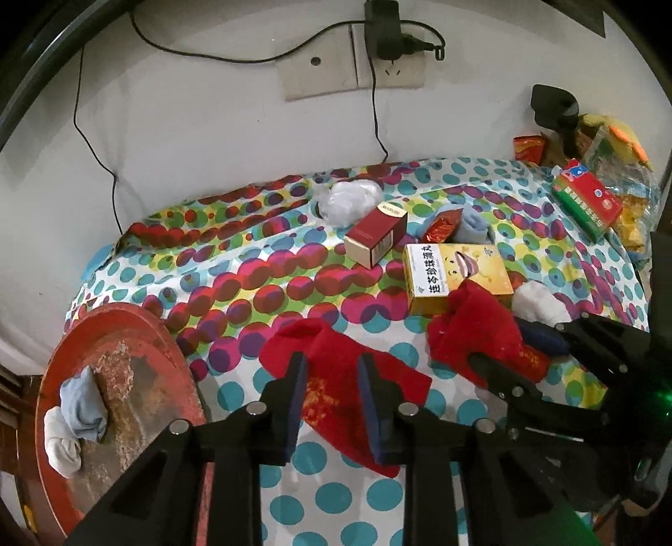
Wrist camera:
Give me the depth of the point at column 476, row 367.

0.14 m or so.

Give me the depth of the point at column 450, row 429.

0.07 m or so.

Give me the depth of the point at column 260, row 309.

0.22 m or so.

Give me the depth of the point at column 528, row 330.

0.14 m or so.

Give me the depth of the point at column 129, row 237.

0.27 m or so.

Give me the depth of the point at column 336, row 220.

0.25 m or so.

